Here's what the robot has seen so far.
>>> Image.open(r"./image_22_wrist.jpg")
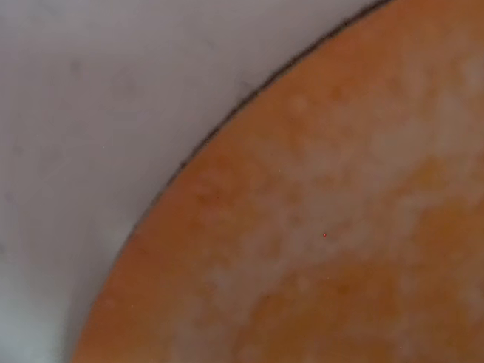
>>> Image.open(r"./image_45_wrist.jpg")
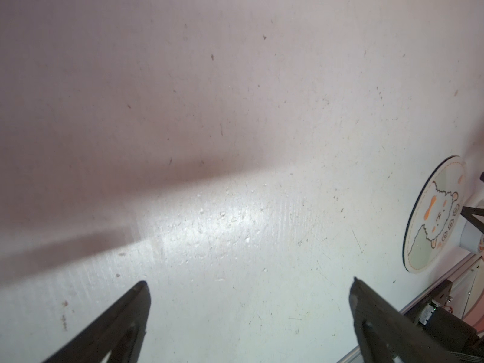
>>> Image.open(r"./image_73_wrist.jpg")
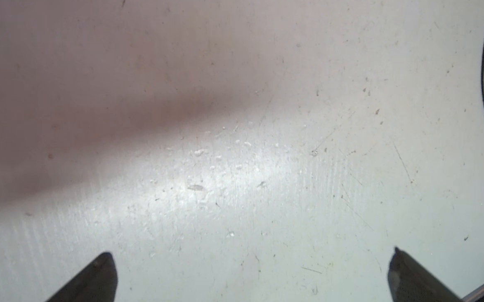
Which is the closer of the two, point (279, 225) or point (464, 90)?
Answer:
Point (279, 225).
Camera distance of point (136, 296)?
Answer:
15.5 cm.
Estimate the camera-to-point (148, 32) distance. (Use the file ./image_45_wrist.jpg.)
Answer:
9.5 cm.
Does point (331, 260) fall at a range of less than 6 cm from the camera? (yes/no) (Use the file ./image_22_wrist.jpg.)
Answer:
No.
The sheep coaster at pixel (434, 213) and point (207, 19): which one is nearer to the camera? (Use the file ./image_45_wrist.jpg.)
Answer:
Point (207, 19).
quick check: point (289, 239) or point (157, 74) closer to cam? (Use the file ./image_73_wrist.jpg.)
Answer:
Point (157, 74).
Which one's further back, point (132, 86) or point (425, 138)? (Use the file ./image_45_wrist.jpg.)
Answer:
Point (425, 138).
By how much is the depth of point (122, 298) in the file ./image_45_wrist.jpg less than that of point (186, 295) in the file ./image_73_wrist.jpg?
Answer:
8.4 cm.
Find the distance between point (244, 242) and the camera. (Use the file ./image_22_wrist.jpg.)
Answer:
7.6 cm.
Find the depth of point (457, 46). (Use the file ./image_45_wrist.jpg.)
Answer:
21.8 cm.
